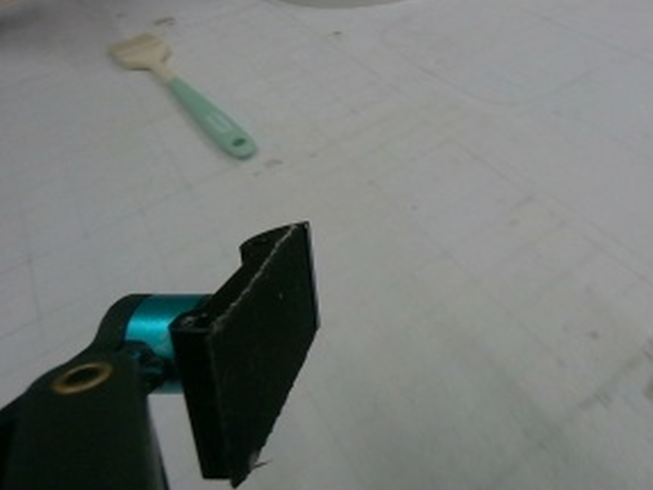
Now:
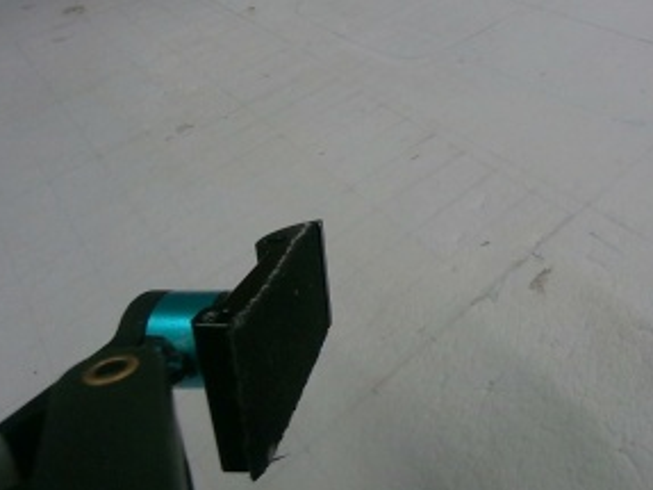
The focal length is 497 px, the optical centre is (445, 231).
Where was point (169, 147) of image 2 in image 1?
[258, 183]
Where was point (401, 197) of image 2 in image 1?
[500, 268]
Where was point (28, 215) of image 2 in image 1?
[122, 246]
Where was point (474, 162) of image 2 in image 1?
[576, 236]
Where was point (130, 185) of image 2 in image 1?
[220, 223]
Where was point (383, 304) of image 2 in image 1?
[485, 395]
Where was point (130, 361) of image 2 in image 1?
on the gripper
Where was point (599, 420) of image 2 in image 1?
out of view
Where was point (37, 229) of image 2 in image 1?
[130, 262]
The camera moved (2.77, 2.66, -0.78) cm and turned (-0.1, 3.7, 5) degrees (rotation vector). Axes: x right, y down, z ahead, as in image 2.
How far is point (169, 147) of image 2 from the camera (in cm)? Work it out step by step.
In image 1: (258, 183)
Lens distortion: small
Without the rotation = (258, 183) rotated by (0.1, -3.7, -5) degrees = (217, 199)
Shift in y = 199 − 147 = 52 px
Pixels from centre = 199 − 231 = -32 px
Depth = (focal length × move down − pixels from centre × move ahead) / shift = (497 × 2.66 − (-32) × (-0.78)) / 52 = (1322.02 − 24.96) / 52 = 1297.06 / 52 = 24.9 cm
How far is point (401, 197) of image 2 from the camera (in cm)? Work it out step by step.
In image 1: (500, 268)
Lens distortion: small
Without the rotation = (500, 268) rotated by (0.1, -3.7, -5) degrees = (471, 263)
Shift in x = 471 − 401 = 70 px
Pixels from centre = 471 − 445 = 26 px
Depth = (focal length × move right − pixels from centre × move ahead) / shift = (497 × 2.77 − 26 × (-0.78)) / 70 = (1376.69 − (-20.28)) / 70 = 1396.97 / 70 = 20.0 cm
